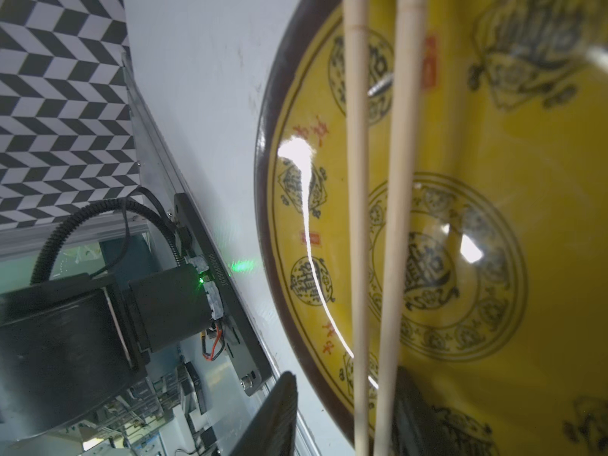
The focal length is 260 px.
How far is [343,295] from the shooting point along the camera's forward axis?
0.10 metres

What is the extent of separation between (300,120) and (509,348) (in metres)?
0.09

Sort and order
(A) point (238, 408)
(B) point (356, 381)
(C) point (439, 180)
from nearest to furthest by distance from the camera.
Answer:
(C) point (439, 180) < (B) point (356, 381) < (A) point (238, 408)

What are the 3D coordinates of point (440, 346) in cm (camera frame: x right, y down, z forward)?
(4.3, 3.4, 7.4)

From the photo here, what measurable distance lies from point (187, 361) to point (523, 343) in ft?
2.27

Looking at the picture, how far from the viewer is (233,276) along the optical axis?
21.8cm

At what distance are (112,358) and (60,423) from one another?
0.127 ft

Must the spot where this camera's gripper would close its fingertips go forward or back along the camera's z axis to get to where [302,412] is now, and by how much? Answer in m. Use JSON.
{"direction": "forward", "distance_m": 0.084}

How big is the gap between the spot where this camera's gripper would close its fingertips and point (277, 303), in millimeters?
43

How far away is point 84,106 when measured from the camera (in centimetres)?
38.0

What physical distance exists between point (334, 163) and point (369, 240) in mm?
27

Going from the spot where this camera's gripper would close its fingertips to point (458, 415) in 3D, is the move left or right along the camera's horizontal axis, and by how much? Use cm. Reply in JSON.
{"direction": "right", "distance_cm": 3.8}

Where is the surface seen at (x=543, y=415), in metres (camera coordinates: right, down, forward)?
(0.059, 0.044, 0.055)

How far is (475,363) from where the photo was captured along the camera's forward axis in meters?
0.07

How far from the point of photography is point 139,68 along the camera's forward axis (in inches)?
11.64

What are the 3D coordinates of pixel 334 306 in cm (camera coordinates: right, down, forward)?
(1.3, 3.0, 10.3)

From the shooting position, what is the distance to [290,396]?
8.7 cm

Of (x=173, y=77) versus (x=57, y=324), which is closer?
(x=57, y=324)

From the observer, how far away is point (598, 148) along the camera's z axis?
0.04 meters

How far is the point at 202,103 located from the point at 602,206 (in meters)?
0.21

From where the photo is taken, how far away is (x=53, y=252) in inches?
8.65

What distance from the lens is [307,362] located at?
11.3cm

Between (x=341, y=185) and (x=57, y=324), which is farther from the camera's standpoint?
(x=57, y=324)

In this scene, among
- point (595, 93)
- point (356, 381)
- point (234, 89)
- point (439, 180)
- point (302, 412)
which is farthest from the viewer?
point (302, 412)

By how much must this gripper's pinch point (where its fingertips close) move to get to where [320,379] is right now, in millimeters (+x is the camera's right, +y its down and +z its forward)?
(-3, 7, 16)

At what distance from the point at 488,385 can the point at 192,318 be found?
0.23m

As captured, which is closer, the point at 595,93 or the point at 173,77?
the point at 595,93
